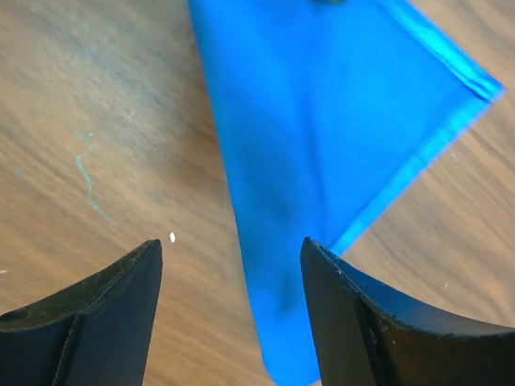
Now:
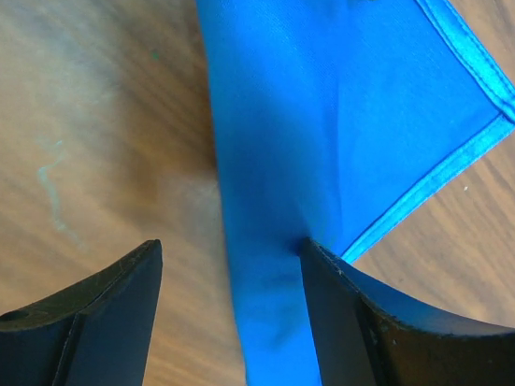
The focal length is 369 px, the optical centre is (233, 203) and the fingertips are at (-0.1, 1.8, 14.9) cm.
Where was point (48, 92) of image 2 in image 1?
[81, 93]
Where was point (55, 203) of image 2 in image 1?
[89, 186]
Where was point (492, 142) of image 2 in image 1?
[467, 119]
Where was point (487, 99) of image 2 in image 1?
[457, 80]
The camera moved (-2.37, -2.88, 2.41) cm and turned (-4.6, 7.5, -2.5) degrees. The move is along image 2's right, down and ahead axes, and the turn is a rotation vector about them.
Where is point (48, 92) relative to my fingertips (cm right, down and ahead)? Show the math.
In image 1: (81, 93)
Lens distortion: small
Corrected for the turn = (81, 93) rotated by (4.6, -7.5, 2.5) degrees = (21, 43)
Shift in y = 43 - 92 = -49 px
Pixels from centre = 43 - 203 = -160 px
Depth = (focal length · move down - pixels from centre · move ahead) / shift = (369 · (-2.88) - (-160) · 2.41) / (-49) = (-1062.72 - (-385.6)) / (-49) = -677.12 / (-49) = 13.8 cm
Right of the camera = (x - centre x) · depth / focal length = (48 - 233) · 13.8 / 369 = -6.9 cm
Down from the camera = (y - centre y) · depth / focal length = (92 - 203) · 13.8 / 369 = -4.2 cm
Offset = (right, down, depth) - fingertips = (-6.9, -4.2, 13.8) - (-0.1, 1.8, 14.9) = (-6.8, -6.0, -1.1) cm
Between the fingers? no
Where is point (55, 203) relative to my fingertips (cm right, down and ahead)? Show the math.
In image 1: (89, 186)
Lens distortion: small
Corrected for the turn = (89, 186) rotated by (4.6, -7.5, 2.5) degrees = (30, 146)
Shift in y = 146 - 203 = -57 px
Pixels from centre = 146 - 203 = -57 px
Depth = (focal length · move down - pixels from centre · move ahead) / shift = (369 · (-2.88) - (-57) · 2.41) / (-57) = (-1062.72 - (-137.37)) / (-57) = -925.35 / (-57) = 16.2 cm
Right of the camera = (x - centre x) · depth / focal length = (55 - 233) · 16.2 / 369 = -7.8 cm
Down from the camera = (y - centre y) · depth / focal length = (203 - 203) · 16.2 / 369 = 0.0 cm
Offset = (right, down, depth) - fingertips = (-7.8, 0.0, 16.2) - (-0.1, 1.8, 14.9) = (-7.7, -1.8, 1.3) cm
Between the fingers? no
